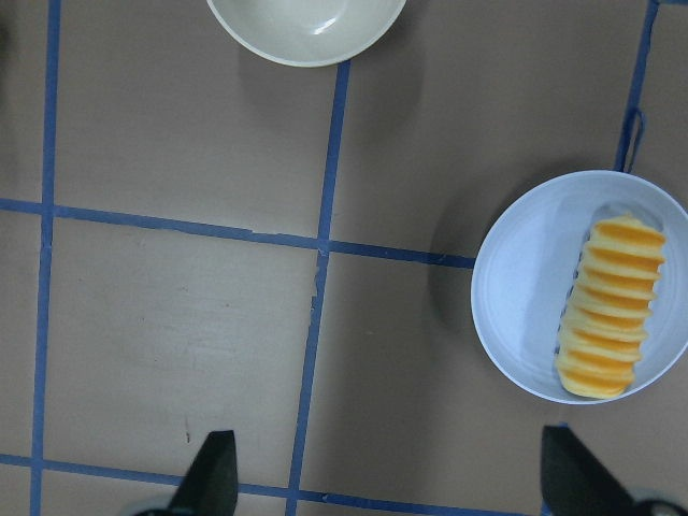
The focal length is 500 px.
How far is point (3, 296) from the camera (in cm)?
44.1
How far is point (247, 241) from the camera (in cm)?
43.5
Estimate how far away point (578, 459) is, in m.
0.123
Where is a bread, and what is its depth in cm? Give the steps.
Position in the image: (606, 321)
Endpoints: (586, 396), (634, 217)
Size in pixels = √((634 - 586)² + (396 - 217)²) = 185 px
Real size ≈ 15.3 cm
Distance from the camera = focal length × real size / size in pixels = 500 × 15.3 / 185 = 41.4 cm
